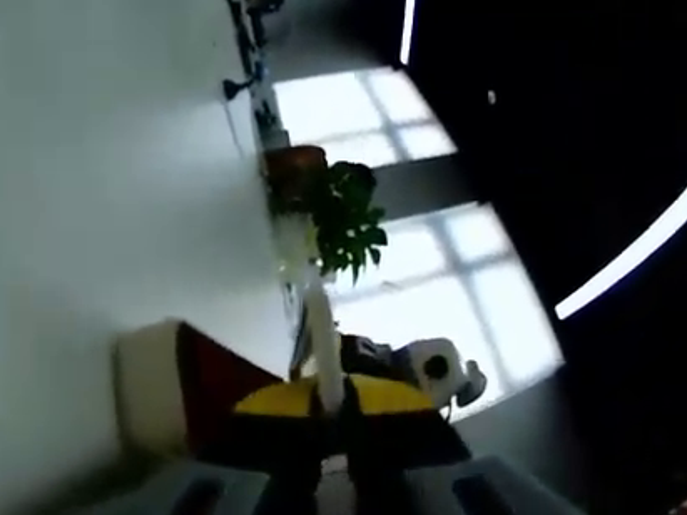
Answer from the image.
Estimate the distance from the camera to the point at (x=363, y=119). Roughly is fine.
Around 3.7 m.

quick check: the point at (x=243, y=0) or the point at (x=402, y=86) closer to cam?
The point at (x=243, y=0) is closer.

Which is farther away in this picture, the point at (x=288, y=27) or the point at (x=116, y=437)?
The point at (x=288, y=27), by depth.

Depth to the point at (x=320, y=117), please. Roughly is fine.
That's 3.7 m.

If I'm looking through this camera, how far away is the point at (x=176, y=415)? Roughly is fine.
The camera is 0.1 m from the point at (x=176, y=415).

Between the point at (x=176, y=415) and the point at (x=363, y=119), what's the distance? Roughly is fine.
Best guess: 3.9 m.

